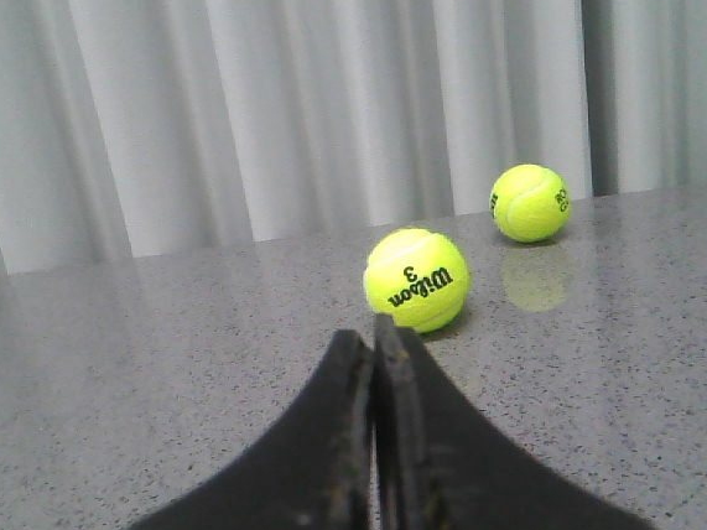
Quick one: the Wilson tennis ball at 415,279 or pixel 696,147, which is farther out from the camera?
pixel 696,147
